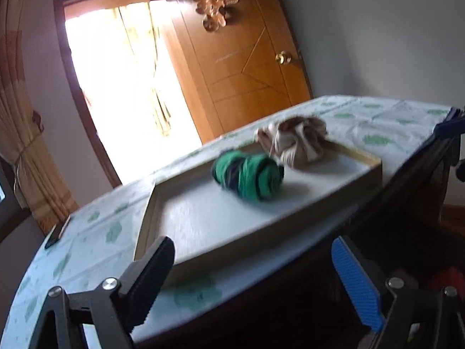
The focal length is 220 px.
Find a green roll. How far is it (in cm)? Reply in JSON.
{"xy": [255, 177], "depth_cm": 28.2}
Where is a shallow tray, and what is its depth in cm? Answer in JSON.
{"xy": [214, 227], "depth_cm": 27.8}
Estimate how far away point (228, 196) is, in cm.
33.7
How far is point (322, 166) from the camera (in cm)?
32.4
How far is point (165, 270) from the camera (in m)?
0.10
